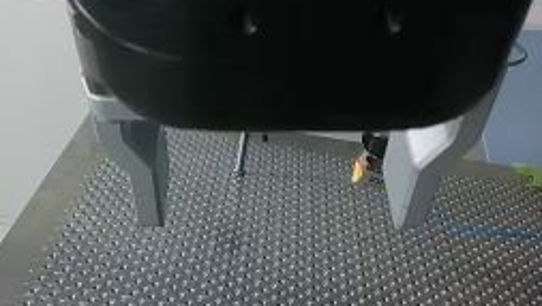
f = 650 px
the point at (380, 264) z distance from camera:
80.5 centimetres.
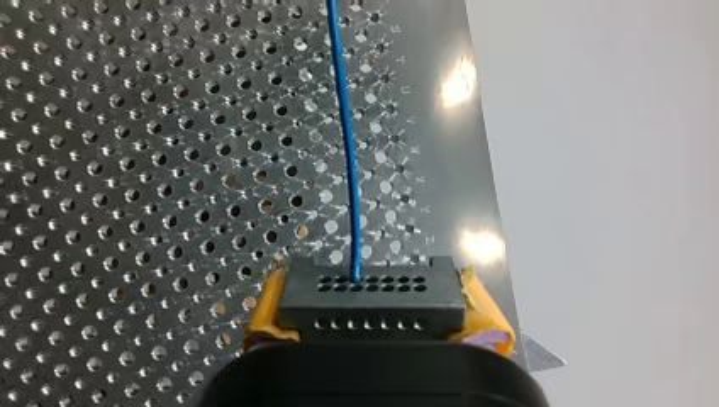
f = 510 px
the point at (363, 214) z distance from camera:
33.3 centimetres.
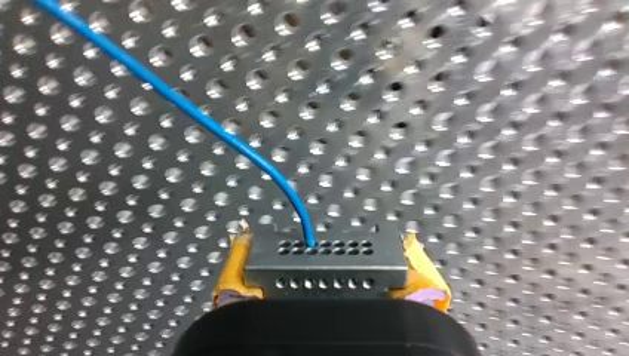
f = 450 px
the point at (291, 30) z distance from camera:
19.3 centimetres.
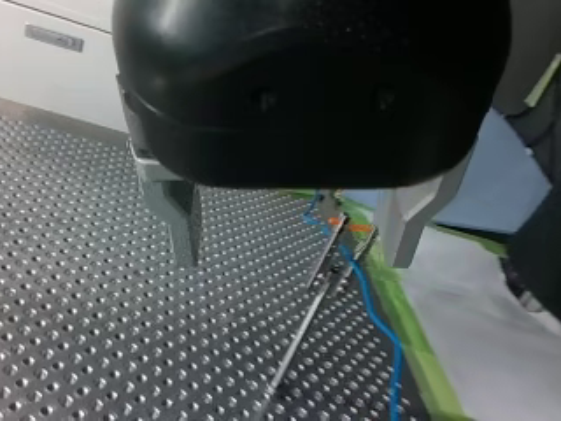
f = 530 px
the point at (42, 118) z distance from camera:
71.4 centimetres.
